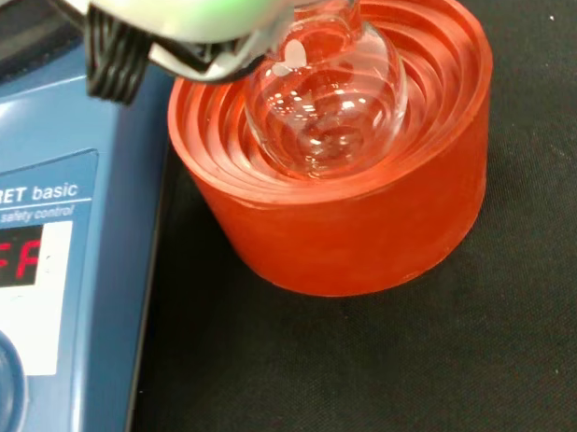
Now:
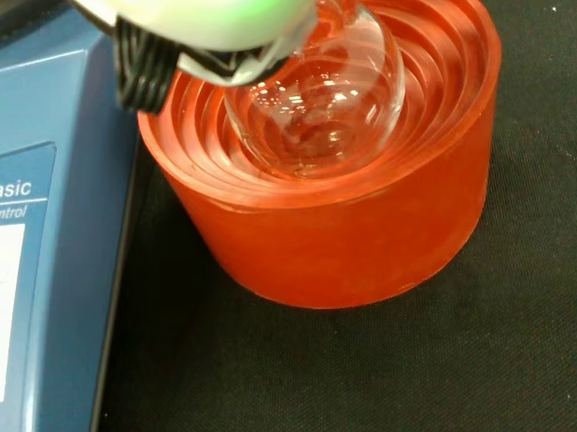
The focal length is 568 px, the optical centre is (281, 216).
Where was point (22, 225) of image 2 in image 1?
[70, 222]
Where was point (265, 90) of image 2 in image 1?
[281, 100]
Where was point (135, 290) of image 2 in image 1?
[165, 281]
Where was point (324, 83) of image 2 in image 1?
[335, 92]
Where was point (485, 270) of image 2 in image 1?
[483, 260]
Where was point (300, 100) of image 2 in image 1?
[312, 108]
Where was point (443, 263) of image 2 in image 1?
[444, 254]
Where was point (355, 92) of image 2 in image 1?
[362, 100]
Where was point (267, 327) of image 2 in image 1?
[284, 313]
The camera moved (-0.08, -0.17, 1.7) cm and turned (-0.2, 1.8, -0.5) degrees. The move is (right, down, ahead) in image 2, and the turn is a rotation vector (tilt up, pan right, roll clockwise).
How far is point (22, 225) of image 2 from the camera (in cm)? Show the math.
In image 1: (70, 222)
Lens distortion: small
With the camera's turn undone = (70, 222) rotated by (0.2, -1.8, 0.5) degrees = (49, 218)
Shift in x = 49 - 22 = 27 px
Pixels from centre = 49 - 281 = -232 px
Depth = (focal length × move right - pixels from centre × move ahead) / shift = (568 × (-0.08) - (-232) × 1.7) / 27 = (-45.44 - (-394.4)) / 27 = 348.96 / 27 = 12.9 cm
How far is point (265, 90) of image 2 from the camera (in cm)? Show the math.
In image 1: (281, 100)
Lens distortion: small
With the camera's turn undone = (281, 100) rotated by (0.2, -1.8, 0.5) degrees = (264, 98)
Shift in y = 98 - 90 = 8 px, too small to triangulate
Depth ≈ 14.5 cm
